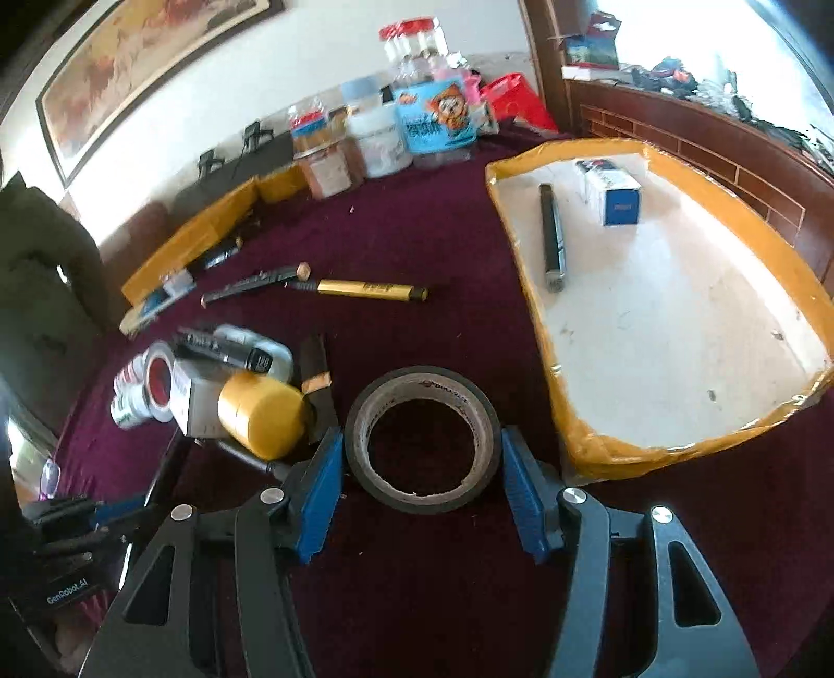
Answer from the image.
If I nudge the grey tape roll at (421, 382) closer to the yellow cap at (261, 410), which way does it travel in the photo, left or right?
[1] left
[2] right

1

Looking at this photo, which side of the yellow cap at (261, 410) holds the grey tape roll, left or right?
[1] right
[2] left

1

